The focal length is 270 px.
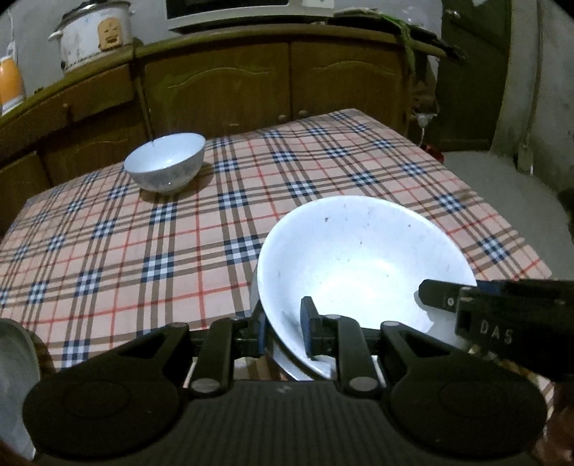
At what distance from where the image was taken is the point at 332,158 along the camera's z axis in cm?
45.9

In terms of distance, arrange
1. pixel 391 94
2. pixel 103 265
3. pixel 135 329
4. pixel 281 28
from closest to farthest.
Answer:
1. pixel 135 329
2. pixel 103 265
3. pixel 281 28
4. pixel 391 94

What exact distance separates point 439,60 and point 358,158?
52.33 inches

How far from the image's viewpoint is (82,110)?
1.584 feet

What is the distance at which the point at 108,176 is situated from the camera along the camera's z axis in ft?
1.50

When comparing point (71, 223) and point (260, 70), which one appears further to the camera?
point (260, 70)

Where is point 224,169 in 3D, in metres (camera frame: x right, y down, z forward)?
(-0.105, -0.128, 0.436)

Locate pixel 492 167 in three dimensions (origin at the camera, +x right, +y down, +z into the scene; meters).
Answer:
(1.519, -0.567, 1.470)

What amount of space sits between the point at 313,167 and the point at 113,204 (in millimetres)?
347

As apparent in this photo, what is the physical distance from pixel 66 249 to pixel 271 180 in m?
0.34

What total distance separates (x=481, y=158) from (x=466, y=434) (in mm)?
2209

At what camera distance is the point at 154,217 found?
0.35 m

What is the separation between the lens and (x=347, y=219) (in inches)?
8.33

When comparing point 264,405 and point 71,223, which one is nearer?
point 264,405

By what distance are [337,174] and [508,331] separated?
1.208ft

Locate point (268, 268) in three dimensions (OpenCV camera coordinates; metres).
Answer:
(-0.011, 0.015, 0.162)

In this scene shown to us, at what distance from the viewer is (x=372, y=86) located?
661mm

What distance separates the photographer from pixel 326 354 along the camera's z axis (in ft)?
0.33

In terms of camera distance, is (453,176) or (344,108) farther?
(344,108)

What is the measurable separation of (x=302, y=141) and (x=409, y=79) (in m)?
0.49

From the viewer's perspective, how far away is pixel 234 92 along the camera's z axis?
603 millimetres

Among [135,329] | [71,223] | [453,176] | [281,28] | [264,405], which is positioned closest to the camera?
[264,405]

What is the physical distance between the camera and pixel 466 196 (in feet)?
1.17
